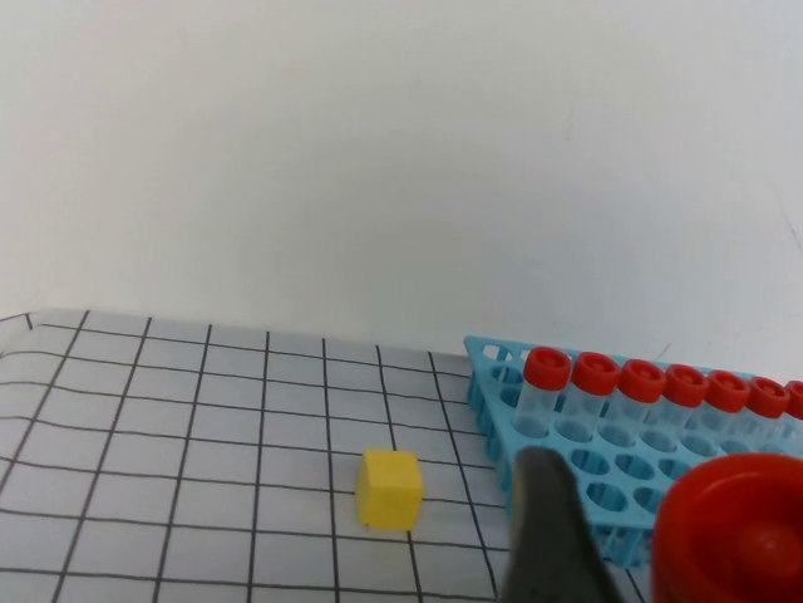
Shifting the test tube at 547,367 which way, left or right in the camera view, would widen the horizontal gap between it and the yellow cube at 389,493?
right

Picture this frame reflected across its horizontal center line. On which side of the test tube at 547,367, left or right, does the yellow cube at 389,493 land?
left

